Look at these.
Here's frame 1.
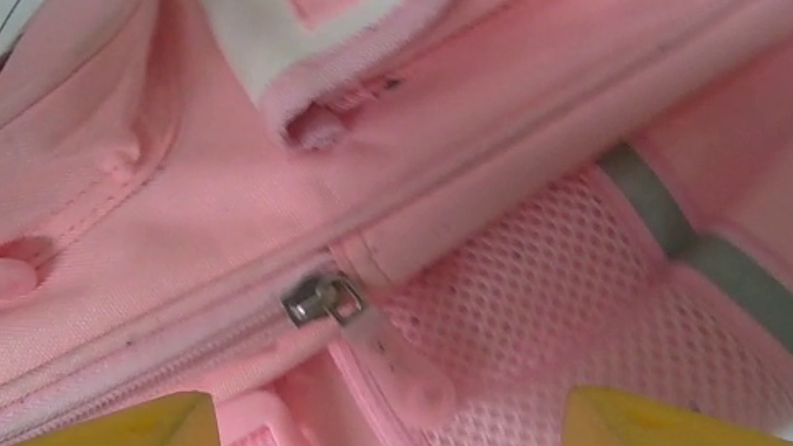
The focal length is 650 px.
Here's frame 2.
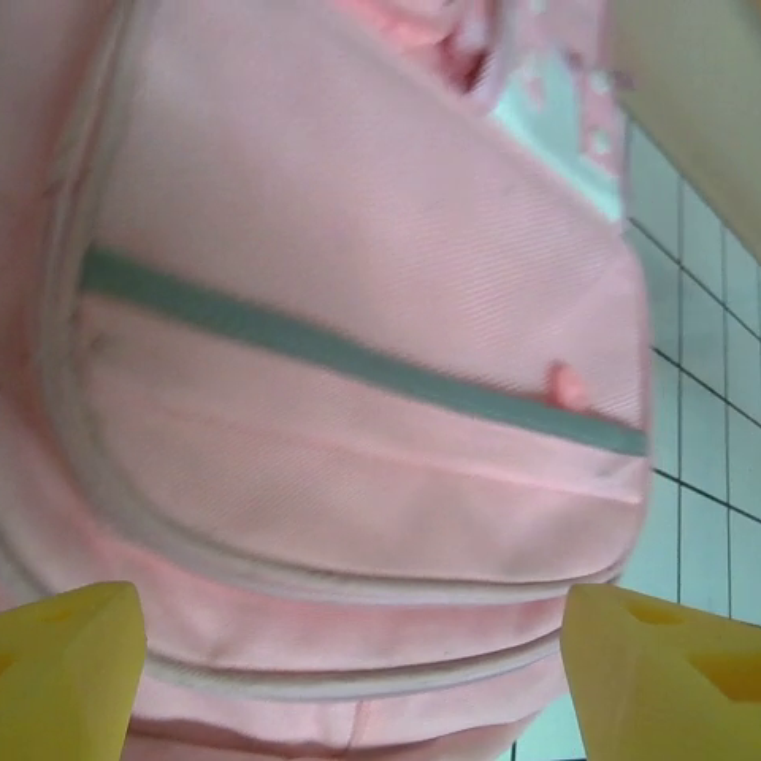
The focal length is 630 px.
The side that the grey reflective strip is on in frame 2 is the left.
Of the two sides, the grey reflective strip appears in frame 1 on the right.
